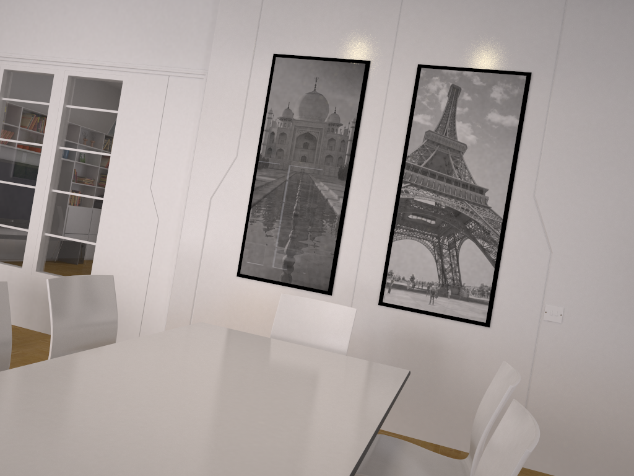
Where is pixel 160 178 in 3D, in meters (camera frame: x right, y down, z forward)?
(-1.36, -0.41, 4.76)

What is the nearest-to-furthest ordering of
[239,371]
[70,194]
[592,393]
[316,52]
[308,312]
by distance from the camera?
1. [239,371]
2. [308,312]
3. [592,393]
4. [316,52]
5. [70,194]

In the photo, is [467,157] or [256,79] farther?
[256,79]

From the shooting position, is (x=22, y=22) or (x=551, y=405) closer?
(x=551, y=405)

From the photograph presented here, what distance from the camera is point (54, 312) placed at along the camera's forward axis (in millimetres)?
2524

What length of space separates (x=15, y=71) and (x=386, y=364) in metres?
4.44

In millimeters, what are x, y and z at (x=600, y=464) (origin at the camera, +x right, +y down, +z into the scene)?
(1840, 1542, 3559)

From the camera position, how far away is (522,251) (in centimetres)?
375

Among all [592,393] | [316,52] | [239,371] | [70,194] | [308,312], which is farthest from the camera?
[70,194]

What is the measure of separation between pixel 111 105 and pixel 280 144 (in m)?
1.80

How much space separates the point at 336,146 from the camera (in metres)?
4.14

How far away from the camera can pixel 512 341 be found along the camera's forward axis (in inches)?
147

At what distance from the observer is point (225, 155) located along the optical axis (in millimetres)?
4415

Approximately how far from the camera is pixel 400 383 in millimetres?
2513

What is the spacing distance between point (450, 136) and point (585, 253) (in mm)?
1200

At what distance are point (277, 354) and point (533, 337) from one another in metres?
1.96

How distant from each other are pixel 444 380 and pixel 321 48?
2628 millimetres

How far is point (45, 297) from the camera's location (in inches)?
198

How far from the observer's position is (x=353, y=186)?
4.11 meters

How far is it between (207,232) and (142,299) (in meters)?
0.92

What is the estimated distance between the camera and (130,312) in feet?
15.7

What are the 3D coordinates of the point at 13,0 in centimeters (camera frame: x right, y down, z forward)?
(-293, -218, 530)

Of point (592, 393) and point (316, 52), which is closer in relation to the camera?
point (592, 393)
